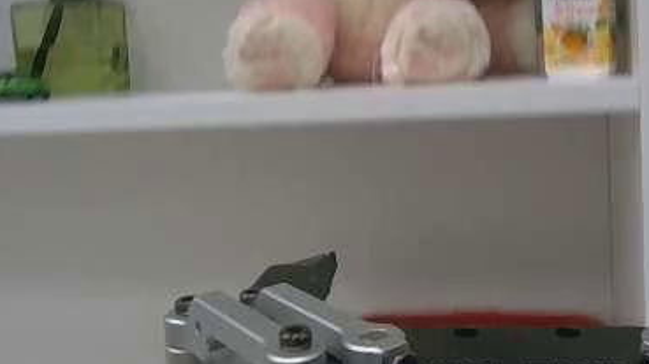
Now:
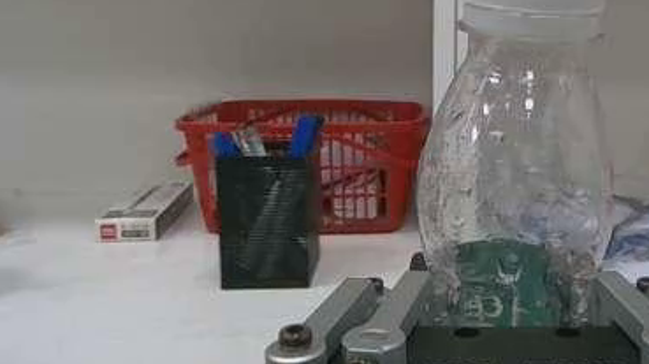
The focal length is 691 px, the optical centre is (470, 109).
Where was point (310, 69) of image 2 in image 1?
[460, 271]
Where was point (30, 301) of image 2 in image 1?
out of view
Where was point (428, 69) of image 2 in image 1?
[608, 268]
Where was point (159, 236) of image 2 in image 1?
out of view
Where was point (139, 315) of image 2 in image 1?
out of view
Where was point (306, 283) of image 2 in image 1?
out of view
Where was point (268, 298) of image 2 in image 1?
out of view
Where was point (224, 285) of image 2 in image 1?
out of view
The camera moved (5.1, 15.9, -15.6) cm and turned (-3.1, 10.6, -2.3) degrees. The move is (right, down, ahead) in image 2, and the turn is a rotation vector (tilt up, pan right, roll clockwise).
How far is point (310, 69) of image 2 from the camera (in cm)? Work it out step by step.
Match in image 1: (460, 271)
Lens distortion: small
With the camera's turn undone = (460, 271) rotated by (3.1, -10.6, 2.3) degrees = (325, 232)
Parallax in y = 232 - 69 = 163 px
Pixels from centre = 232 - 109 = 123 px
Depth = (focal length * move down - pixels from centre * move ahead) / parallax = (691 * 15.9 - 123 * (-15.6)) / 163 = (10986.9 - (-1918.8)) / 163 = 12905.7 / 163 = 79.2 cm
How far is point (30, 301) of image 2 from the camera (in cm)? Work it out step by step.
Match in image 1: out of view, so can't triangulate
Estimated depth ≈ 49.9 cm
